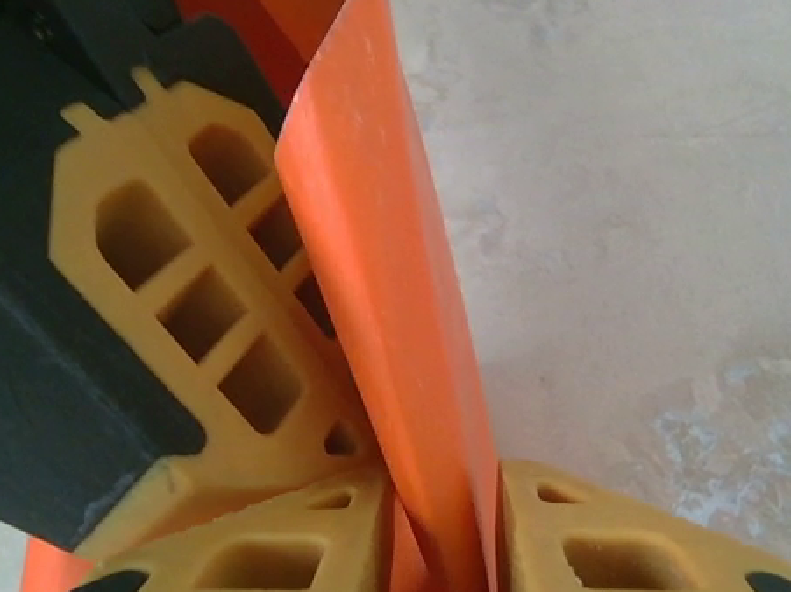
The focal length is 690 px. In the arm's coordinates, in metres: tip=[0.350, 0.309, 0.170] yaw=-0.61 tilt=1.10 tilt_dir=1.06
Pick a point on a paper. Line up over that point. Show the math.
Paper: at (386, 270)
Spot straight below the gripper: (448, 495)
Gap right in the picture ≈ -0.001 m
Gap up in the picture ≈ 0.017 m
Picture right, in the arm's axes = (cos(yaw), sin(yaw)) = (cos(-0.61), sin(-0.61)) = (0.820, -0.573)
Picture up, in the arm's axes = (-sin(yaw), cos(yaw)) = (0.573, 0.820)
Move = gap right × picture right + gap up × picture up = -0.001 × (0.820, -0.573) + 0.017 × (0.573, 0.820) = (0.009, 0.015) m
New position = tip + move = (0.350, 0.309) + (0.009, 0.015) = (0.359, 0.324) m
Length of the move = √(0.009² + 0.015²) = 0.017 m
Lined up before the move (within 0.02 m)? 0.017 < 0.02, so yes
